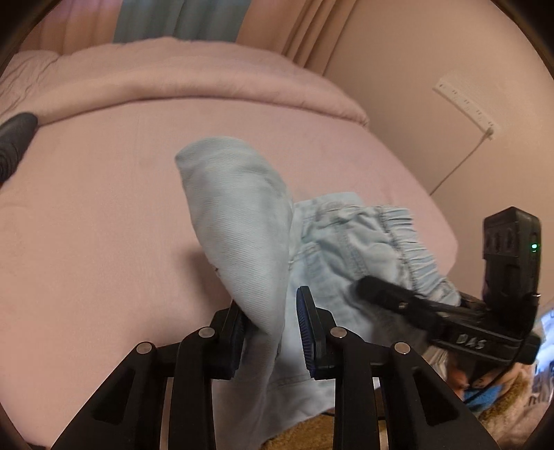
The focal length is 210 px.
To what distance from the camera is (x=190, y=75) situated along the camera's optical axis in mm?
389

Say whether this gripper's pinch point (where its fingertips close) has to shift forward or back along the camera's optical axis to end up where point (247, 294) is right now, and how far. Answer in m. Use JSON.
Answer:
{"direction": "back", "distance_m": 0.036}

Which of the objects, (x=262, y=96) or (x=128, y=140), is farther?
(x=262, y=96)

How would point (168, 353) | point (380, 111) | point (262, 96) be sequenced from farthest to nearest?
point (380, 111) → point (262, 96) → point (168, 353)

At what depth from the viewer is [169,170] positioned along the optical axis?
0.278 metres

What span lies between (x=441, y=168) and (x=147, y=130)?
1.200 m

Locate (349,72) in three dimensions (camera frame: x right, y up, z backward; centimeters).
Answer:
(48.8, 108.4, -105.3)

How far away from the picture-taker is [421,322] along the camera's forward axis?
4.87 inches

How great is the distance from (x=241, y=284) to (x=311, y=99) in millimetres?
706

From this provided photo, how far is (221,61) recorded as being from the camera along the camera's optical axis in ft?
1.719

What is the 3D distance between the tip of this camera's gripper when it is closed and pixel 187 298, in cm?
10.6

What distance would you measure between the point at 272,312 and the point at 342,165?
1.425 ft

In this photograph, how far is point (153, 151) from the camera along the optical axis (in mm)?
289

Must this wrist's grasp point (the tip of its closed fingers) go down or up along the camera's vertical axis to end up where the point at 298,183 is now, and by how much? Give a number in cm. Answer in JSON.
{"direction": "up", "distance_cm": 12.1}

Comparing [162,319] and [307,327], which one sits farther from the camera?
[162,319]

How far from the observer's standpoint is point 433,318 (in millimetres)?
114

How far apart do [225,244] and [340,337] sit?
6.5 cm

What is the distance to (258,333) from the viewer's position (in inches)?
3.88

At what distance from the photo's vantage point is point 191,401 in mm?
44

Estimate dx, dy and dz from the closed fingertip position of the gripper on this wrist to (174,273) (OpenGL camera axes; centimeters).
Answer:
(-10.3, -0.5, -6.7)

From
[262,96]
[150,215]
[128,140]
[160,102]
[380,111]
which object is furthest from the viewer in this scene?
[380,111]

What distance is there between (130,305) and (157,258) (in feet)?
0.192

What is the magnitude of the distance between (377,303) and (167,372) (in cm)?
15.5

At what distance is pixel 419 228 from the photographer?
430mm

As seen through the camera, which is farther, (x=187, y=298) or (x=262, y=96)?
(x=262, y=96)

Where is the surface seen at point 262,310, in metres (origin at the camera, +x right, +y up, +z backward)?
(-0.006, -0.035, -0.094)

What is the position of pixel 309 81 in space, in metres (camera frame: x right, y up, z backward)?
(0.121, 0.556, -0.620)
